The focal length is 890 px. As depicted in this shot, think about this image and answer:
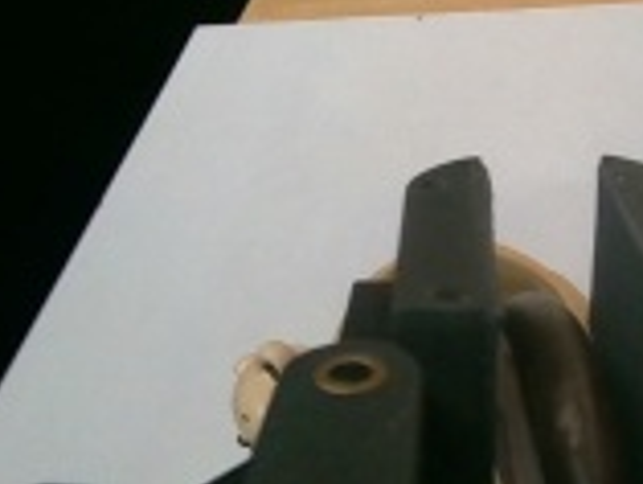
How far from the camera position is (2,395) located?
0.520m

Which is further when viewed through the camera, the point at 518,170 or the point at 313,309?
the point at 313,309

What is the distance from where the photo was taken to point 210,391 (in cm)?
39.2

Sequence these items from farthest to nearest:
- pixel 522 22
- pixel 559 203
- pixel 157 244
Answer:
pixel 157 244 → pixel 522 22 → pixel 559 203

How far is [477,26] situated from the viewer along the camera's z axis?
0.374 m

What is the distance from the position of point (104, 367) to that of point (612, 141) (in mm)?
278

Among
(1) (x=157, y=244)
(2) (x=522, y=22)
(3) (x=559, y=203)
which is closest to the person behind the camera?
(3) (x=559, y=203)

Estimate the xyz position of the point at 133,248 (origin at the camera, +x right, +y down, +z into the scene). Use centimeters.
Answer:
(-9.7, 0.2, 49.4)

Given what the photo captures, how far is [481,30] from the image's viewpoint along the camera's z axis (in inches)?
14.64

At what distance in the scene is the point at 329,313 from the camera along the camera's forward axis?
0.360m

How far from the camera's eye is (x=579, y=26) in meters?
0.331

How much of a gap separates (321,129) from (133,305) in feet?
0.438

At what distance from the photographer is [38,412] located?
19.05 inches

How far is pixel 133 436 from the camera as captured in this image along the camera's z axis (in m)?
0.417

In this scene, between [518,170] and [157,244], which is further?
[157,244]

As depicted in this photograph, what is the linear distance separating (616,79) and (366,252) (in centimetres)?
12.0

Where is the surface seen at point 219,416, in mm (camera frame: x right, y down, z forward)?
(-40, 71, 380)

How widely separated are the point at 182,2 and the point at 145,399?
910 mm

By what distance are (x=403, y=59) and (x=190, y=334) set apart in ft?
0.518

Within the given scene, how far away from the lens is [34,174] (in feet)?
3.824

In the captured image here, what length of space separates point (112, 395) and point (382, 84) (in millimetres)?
194

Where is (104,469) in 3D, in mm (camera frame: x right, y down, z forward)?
(-94, 100, 420)

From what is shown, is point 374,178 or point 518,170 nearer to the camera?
point 518,170
